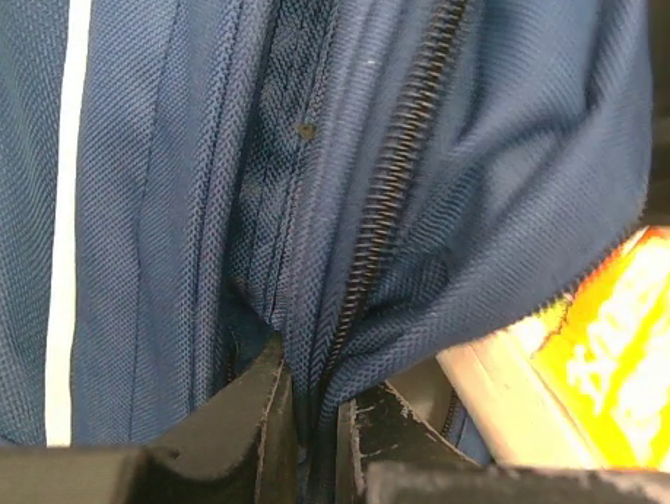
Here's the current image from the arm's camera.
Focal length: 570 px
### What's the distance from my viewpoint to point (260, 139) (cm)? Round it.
12 cm

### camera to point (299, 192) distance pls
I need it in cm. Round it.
12 cm

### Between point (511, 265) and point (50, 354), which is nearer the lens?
point (511, 265)

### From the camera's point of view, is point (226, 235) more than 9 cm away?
yes

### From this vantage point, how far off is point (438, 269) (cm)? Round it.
12 cm

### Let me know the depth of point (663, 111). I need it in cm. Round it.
12 cm

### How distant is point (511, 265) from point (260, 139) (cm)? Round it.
6 cm

